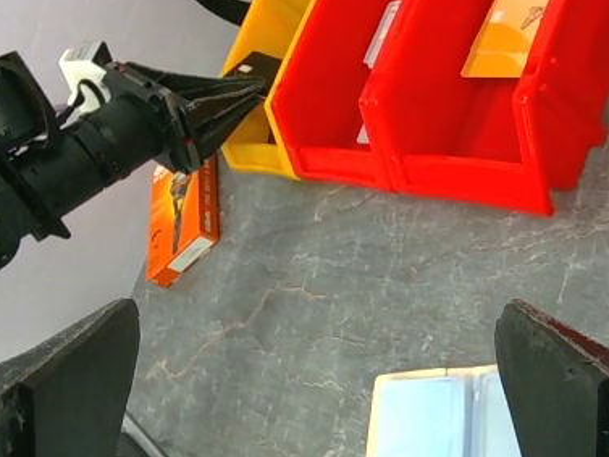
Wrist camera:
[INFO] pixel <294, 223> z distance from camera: 0.553 meters.
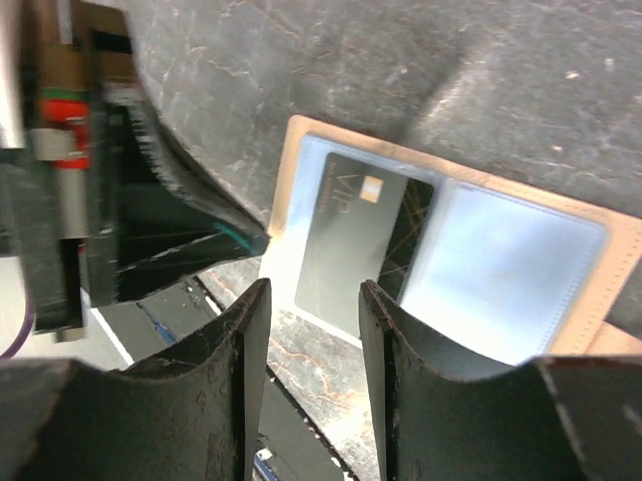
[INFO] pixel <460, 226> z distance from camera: 0.167 meters.
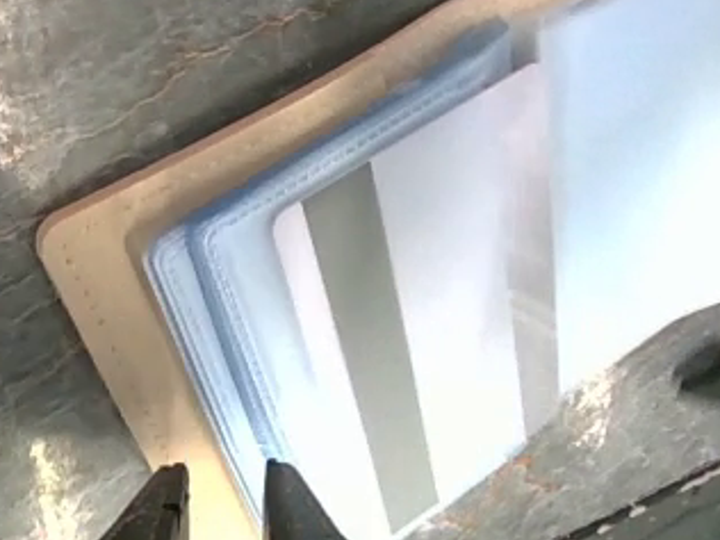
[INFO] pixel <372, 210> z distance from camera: 0.143 meters.
